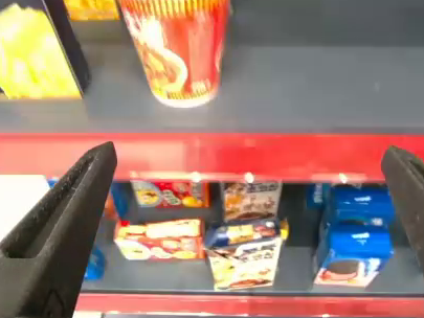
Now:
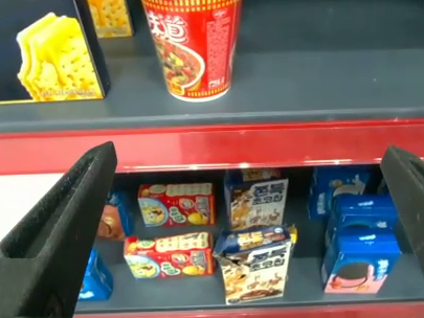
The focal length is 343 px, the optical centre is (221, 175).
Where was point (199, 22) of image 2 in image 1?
[179, 24]
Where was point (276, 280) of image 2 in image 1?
[266, 271]
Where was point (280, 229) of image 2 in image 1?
[271, 223]
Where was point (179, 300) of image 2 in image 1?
[169, 284]
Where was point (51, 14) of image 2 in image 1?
[15, 4]
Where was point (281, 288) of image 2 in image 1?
[270, 278]
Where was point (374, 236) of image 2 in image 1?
[367, 235]
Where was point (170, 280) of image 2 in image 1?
[161, 263]
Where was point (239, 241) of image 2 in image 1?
[228, 233]
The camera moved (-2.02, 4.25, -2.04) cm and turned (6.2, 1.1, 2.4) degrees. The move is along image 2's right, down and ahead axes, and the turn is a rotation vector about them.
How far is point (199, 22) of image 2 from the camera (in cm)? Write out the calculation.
Match in image 1: (179, 24)
Lens distortion: small
With the camera's turn undone = (179, 24) rotated by (-6.2, -1.1, -2.4) degrees = (169, 68)
Shift in y = 68 - 22 = 46 px
Pixels from centre = 68 - 175 = -107 px
Depth = (focal length * move down - pixels from centre * move ahead) / shift = (343 * 4.25 - (-107) * (-2.04)) / 46 = (1457.75 - 218.28) / 46 = 1239.47 / 46 = 26.9 cm
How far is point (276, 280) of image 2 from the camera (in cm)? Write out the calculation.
Match in image 1: (266, 271)
Lens distortion: small
With the camera's turn undone = (266, 271) rotated by (-6.2, -1.1, -2.4) degrees = (266, 310)
Shift in y = 310 - 280 = 30 px
Pixels from centre = 310 - 175 = 135 px
Depth = (focal length * move down - pixels from centre * move ahead) / shift = (343 * 4.25 - 135 * (-2.04)) / 30 = (1457.75 - (-275.4)) / 30 = 1733.15 / 30 = 57.8 cm
